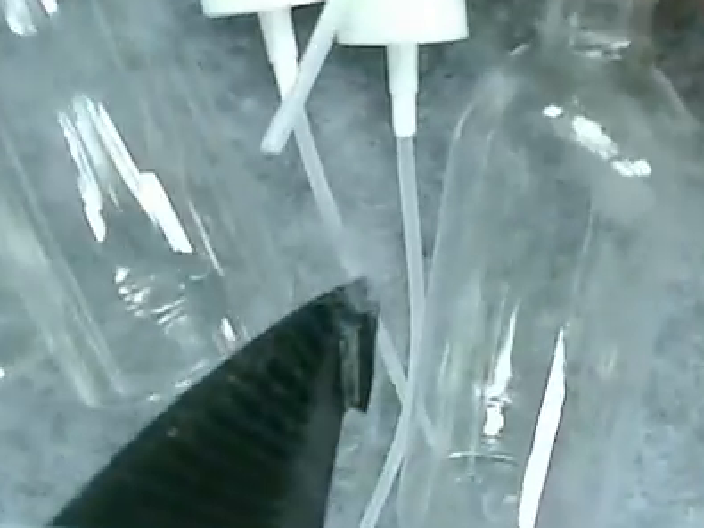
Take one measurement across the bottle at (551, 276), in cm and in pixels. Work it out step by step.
Actual span ~ 5.2 cm
Endpoints: (434, 257), (678, 298)
Span in the image = sqrt((678 - 434)**2 + (298 - 257)**2) = 247 px
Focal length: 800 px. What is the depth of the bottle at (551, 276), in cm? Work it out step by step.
Distance = focal length * actual span / span in the image = 800 * 5.2 / 247 = 16.8 cm
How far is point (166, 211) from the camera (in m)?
0.164
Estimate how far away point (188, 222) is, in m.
0.164
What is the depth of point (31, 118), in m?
0.159
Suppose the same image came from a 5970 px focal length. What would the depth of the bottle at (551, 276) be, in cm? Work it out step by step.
Distance = focal length * actual span / span in the image = 5970 * 5.2 / 247 = 125.7 cm
